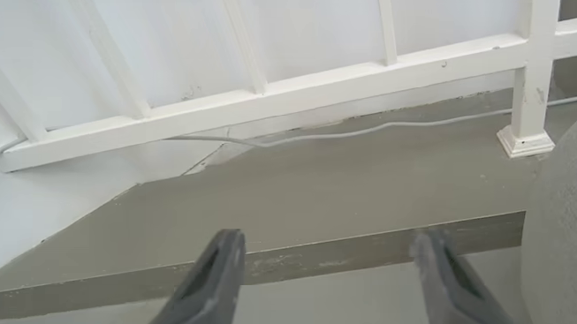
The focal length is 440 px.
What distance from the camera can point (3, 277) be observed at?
0.772m

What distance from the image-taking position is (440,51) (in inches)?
24.17

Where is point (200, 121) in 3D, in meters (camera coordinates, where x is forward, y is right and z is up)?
(0.677, -0.131, 0.061)

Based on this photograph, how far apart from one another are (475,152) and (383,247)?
0.233 m

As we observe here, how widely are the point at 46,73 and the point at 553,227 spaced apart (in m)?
0.774

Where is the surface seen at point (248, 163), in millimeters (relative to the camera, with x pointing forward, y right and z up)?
(855, -73, -4)

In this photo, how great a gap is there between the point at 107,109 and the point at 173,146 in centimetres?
14.8

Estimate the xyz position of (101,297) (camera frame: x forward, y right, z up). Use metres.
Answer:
(0.735, -0.316, -0.230)

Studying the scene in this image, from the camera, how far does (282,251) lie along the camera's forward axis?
2.120 ft

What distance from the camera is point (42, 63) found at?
0.747m

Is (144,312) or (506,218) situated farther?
(144,312)

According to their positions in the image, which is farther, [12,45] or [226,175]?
[226,175]

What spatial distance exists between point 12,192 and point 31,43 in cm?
25.5

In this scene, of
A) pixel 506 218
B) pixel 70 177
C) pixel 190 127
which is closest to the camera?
pixel 506 218

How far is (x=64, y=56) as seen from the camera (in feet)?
2.518

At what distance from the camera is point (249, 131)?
37.23 inches

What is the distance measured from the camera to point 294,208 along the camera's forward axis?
710 mm

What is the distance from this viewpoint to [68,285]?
72.5cm

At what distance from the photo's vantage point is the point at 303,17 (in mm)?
839

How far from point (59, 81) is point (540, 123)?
0.791m

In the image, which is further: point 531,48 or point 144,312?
point 144,312

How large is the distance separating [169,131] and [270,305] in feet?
1.022

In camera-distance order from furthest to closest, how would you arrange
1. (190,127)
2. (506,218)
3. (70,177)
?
(70,177)
(190,127)
(506,218)
